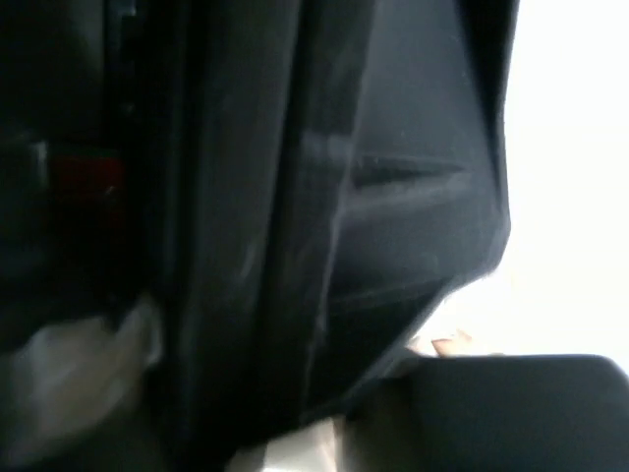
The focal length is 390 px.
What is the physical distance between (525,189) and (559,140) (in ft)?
0.13

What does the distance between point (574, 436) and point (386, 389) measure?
1.9 cm

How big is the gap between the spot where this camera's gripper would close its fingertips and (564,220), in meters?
0.18

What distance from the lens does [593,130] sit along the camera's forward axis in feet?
0.81

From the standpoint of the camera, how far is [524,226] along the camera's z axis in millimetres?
238

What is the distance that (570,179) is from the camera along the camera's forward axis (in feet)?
0.79

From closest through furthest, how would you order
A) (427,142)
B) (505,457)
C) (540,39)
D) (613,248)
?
1. (505,457)
2. (427,142)
3. (613,248)
4. (540,39)

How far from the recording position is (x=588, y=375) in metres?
0.03

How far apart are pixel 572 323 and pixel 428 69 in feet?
0.75

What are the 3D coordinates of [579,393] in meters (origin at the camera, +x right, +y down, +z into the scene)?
(0.022, 0.013, 0.032)

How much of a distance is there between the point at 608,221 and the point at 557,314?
0.216ft

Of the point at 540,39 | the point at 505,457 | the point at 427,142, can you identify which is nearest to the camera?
the point at 505,457

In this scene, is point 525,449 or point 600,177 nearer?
point 525,449

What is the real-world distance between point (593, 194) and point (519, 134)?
0.189 feet

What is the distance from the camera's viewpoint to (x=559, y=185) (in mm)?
241

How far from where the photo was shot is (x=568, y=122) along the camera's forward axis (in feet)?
0.81

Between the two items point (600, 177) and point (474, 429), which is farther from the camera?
point (600, 177)

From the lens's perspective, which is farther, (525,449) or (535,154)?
(535,154)

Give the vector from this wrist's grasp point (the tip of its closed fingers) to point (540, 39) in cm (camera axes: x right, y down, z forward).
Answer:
(15.7, -15.5, 11.2)

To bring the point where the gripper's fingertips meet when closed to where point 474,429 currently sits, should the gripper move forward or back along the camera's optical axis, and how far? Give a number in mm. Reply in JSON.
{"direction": "back", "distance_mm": 119}

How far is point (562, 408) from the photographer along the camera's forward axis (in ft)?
0.10

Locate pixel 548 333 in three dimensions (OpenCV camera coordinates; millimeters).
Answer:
(136, 55, 224)

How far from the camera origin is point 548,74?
25.5 centimetres

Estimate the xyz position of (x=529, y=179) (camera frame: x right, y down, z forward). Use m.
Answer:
(0.134, -0.037, 0.243)

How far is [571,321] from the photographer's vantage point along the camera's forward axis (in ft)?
0.74

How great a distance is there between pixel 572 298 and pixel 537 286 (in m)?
0.02
